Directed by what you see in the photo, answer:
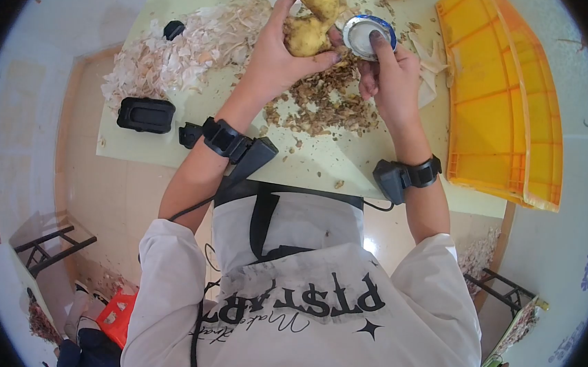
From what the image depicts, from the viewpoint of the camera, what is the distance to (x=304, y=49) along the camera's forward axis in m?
0.189

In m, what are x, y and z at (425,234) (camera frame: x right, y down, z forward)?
(0.217, 0.084, 0.294)

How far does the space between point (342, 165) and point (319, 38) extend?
187 millimetres

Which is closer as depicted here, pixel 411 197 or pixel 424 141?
pixel 424 141

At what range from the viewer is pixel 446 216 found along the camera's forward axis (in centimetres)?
27.7

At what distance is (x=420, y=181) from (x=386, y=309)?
0.178 metres

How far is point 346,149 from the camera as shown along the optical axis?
1.019 ft

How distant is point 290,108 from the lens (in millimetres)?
296

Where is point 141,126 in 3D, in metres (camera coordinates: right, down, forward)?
(-0.238, -0.089, 0.259)

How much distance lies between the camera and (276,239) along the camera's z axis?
0.403m

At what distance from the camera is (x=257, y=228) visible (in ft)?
1.360

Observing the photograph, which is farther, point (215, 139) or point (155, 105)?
point (155, 105)

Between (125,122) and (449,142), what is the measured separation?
0.579 m

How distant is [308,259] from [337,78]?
30.9 cm

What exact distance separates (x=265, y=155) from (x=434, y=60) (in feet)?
1.216

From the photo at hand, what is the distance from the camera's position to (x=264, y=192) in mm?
463

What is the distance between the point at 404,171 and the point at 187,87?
1.133 ft

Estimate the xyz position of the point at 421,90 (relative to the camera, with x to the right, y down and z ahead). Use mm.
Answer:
(222, -162, 294)

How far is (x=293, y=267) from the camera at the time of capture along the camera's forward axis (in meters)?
0.359

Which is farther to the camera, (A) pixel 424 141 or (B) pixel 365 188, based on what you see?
(B) pixel 365 188

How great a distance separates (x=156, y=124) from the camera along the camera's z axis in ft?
0.855
